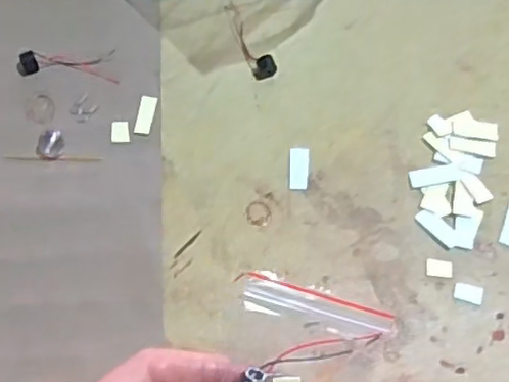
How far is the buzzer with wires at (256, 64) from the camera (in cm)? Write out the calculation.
Opposite edges: (230, 3), (268, 80)
True size: about 5.6 cm
Size in the image = sqrt((268 - 230)^2 + (80 - 3)^2) = 86 px
Focal length: about 630 px
Depth = focal length * true size / size in the image = 630 * 5.6 / 86 = 41.0 cm
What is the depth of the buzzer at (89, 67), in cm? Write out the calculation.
Opposite edges: (16, 70), (117, 78)
True size: about 6.5 cm
Size in the image = sqrt((117 - 16)^2 + (78 - 70)^2) = 101 px
Depth = focal length * true size / size in the image = 630 * 6.5 / 101 = 40.5 cm
